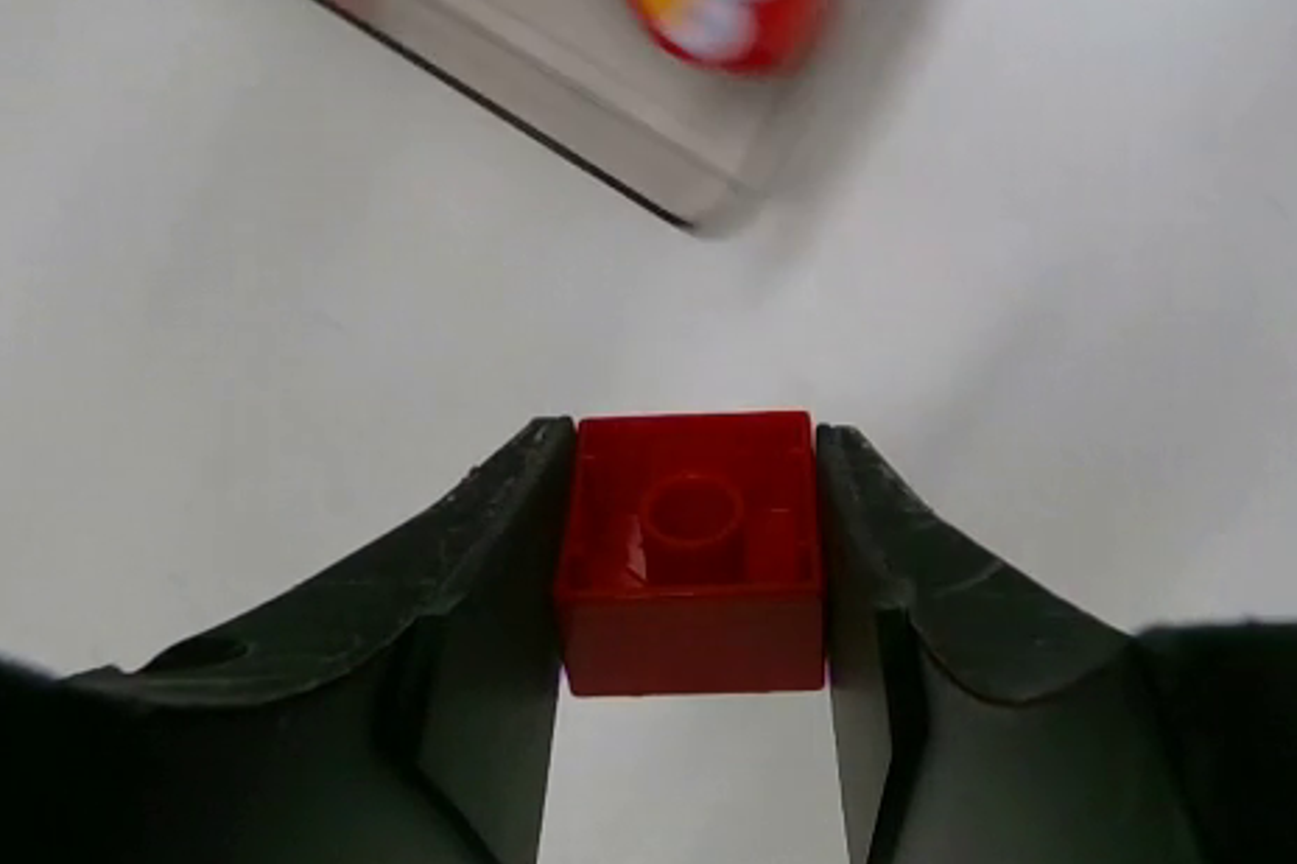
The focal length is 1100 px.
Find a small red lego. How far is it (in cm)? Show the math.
Position in the image: (691, 577)
Edge pixels: (684, 418), (692, 692)
Size in pixels = √((692 - 684)² + (692 - 418)²) = 274 px
Actual size ≈ 3.3 cm
Depth = focal length × actual size / size in pixels = 1100 × 3.3 / 274 = 13.2 cm
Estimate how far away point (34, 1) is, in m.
0.301
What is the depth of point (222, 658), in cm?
7.2
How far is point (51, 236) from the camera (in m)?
0.314
